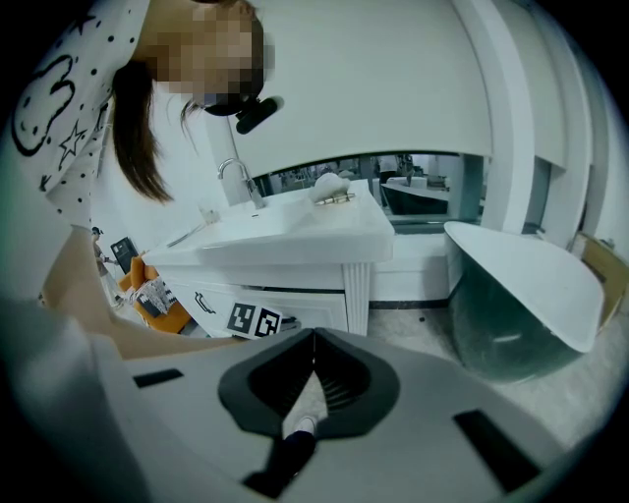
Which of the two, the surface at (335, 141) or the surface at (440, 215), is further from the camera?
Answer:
I'd go with the surface at (440, 215).
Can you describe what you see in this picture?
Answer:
A person with a ponytail and a head-mounted device leans in beside a white washbasin cabinet, with a dark green and white bathtub on the right and my gripper at the bottom.
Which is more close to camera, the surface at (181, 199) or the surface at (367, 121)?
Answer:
The surface at (367, 121) is closest.
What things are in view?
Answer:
Person, sink cabinet, faucet, bathtub, black-and-white markers, orange chair, gripper.
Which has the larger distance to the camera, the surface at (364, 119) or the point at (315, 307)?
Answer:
The farther one is the surface at (364, 119).
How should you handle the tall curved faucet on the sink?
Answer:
Gently, without forcing or bending it.
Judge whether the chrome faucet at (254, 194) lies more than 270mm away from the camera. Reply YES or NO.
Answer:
YES.
